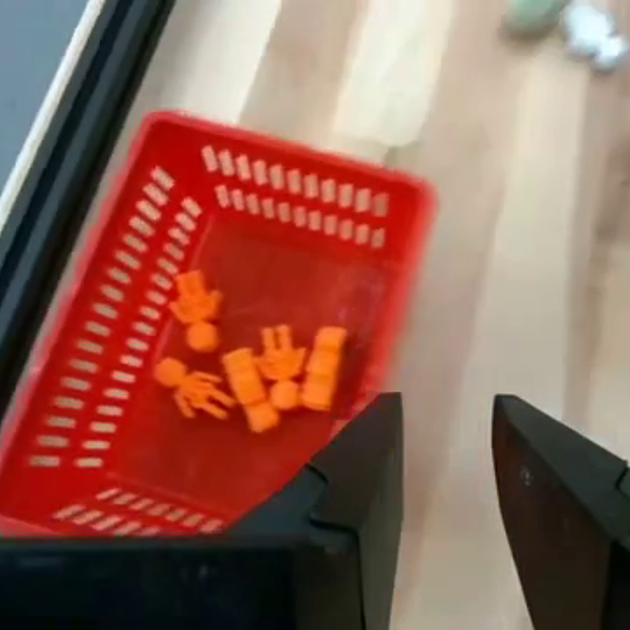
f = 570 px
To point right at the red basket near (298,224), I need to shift 5.5 centimetres left and 1.0 centimetres up.
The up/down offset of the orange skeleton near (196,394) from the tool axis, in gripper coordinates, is 5.0 centimetres down.
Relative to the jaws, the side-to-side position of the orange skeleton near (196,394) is 9.2 centimetres left.
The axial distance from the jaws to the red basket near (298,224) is 15.2 centimetres.
